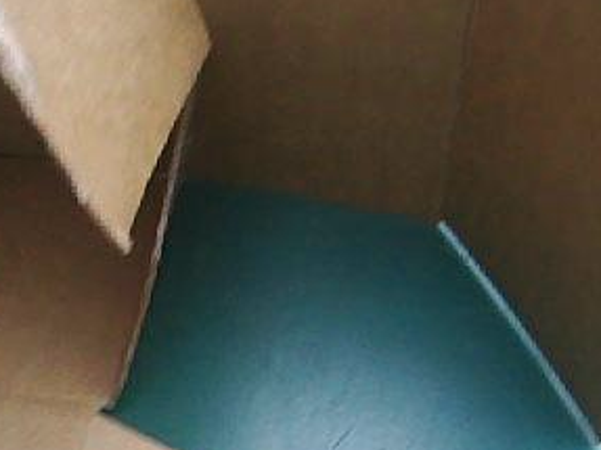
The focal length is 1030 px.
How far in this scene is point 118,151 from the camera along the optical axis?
269mm

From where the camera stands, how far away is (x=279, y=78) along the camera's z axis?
0.328 meters

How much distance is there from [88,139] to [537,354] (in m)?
0.179

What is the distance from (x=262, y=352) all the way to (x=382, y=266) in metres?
0.055

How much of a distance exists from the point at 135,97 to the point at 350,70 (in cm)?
7.4

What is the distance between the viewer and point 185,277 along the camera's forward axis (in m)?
0.371

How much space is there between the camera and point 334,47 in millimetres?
309

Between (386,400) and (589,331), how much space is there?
0.237 feet

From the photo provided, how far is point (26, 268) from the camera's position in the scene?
37.2 cm

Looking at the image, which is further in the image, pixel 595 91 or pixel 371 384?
pixel 371 384

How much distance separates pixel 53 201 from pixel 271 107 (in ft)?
0.321

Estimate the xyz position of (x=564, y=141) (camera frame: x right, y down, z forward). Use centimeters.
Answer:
(7.2, -2.3, 28.2)

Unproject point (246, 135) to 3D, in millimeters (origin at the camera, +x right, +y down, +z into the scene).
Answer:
(-19, -31, 359)

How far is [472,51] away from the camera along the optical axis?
29.9 cm

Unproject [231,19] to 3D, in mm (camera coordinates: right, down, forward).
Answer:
(-20, -61, 307)

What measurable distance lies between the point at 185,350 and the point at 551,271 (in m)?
0.126

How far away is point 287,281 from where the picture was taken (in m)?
0.370

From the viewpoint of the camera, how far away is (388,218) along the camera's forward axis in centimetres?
38.4

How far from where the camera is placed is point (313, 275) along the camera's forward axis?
37.1 cm
